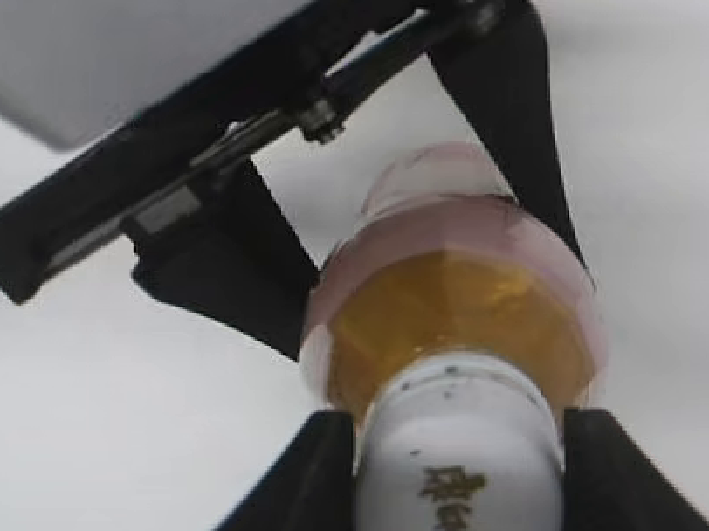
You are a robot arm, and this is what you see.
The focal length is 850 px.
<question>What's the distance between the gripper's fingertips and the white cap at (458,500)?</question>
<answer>~1.2 cm</answer>
